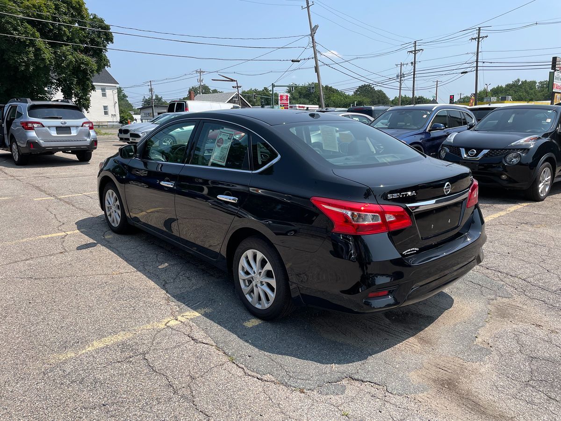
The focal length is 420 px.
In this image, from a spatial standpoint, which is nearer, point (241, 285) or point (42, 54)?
point (241, 285)

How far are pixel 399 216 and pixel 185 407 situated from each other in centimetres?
177

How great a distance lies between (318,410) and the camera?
2.44m

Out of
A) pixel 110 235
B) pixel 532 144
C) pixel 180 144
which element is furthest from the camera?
pixel 532 144

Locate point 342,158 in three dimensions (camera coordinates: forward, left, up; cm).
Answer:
(336, -50, 41)

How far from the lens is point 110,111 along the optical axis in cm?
6450

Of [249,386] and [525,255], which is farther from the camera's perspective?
[525,255]

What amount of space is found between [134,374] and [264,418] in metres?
0.95

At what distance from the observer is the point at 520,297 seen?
3875mm

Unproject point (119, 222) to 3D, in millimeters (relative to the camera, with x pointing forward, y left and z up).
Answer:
(5594, 2138, -164)

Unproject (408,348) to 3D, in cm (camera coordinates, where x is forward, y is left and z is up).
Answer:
(306, -93, -100)

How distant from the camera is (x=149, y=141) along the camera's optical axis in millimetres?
4949

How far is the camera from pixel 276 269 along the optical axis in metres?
3.15

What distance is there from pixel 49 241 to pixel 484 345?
5.14m

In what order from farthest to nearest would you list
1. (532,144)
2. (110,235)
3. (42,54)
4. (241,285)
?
(42,54), (532,144), (110,235), (241,285)

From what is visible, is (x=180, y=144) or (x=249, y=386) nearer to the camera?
(x=249, y=386)

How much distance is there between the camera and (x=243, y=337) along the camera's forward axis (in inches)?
126

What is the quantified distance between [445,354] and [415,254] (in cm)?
77

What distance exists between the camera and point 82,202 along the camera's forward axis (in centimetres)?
781

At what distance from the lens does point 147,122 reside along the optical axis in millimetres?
19375

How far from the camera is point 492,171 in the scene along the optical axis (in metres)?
7.43

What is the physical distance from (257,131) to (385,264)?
1567 millimetres

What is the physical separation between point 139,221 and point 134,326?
1947 millimetres
